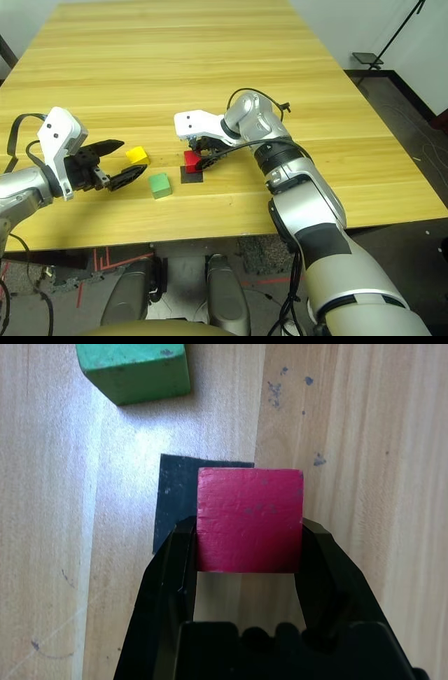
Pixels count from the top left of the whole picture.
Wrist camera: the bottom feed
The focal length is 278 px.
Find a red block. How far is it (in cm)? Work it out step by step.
Position in the image: (248, 519)
Endpoints: (197, 519), (302, 522)
Size in the image = sqrt((302 - 197)^2 + (522 - 519)^2) = 105 px
Physical size: about 3.9 cm
Distance from the camera = focal length * physical size / size in the image = 278 * 3.9 / 105 = 10.3 cm
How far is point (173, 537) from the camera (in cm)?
9.9
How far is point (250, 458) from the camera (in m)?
0.147
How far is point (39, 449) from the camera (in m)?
0.142
